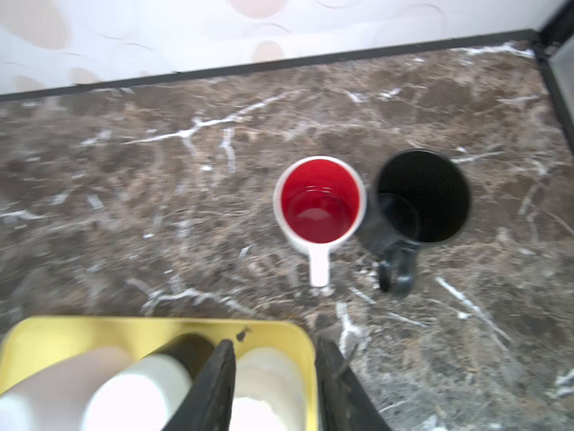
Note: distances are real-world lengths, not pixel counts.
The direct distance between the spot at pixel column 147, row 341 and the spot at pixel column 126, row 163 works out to 9 inches.
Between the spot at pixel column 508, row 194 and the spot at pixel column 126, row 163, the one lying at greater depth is the spot at pixel column 126, row 163.
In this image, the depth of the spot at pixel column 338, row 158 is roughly 13 inches.
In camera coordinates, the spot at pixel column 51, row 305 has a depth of 12 inches.
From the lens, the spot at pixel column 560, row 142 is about 12 inches away.
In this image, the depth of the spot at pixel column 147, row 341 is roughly 11 inches.
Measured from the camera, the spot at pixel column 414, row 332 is 11 inches away.
